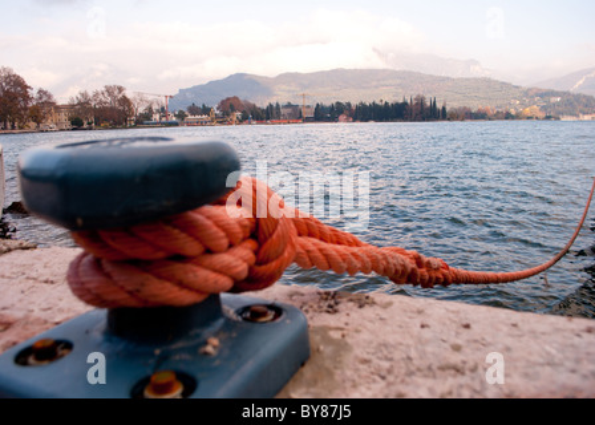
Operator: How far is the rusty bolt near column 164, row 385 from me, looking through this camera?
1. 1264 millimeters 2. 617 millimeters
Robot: 2.
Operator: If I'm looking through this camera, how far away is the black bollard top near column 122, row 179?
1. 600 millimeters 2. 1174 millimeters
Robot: 1.
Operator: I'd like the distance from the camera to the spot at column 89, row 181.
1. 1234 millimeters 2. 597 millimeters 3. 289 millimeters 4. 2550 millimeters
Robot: 2.
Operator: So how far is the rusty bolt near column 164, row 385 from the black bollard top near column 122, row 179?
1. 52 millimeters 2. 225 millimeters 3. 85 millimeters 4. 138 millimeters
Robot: 2.
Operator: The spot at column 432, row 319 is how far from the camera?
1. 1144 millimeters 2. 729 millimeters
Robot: 2.
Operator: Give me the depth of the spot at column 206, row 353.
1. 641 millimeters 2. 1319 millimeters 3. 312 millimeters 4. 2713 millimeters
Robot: 1.
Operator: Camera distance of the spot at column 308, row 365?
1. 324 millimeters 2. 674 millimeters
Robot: 2.
